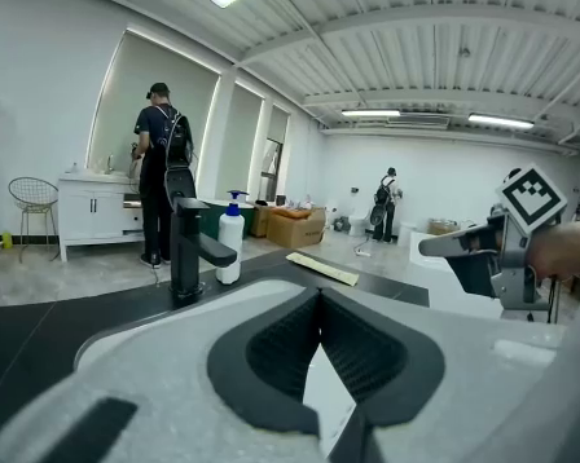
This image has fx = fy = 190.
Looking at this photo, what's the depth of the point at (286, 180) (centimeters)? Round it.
438 centimeters

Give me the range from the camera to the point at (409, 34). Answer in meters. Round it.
1.28 meters

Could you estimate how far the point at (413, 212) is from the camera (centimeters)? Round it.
388 centimeters

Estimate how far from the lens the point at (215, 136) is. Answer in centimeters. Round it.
283 centimeters

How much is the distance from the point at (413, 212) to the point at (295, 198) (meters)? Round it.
2.82 meters

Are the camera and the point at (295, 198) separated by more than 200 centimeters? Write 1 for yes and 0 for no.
1

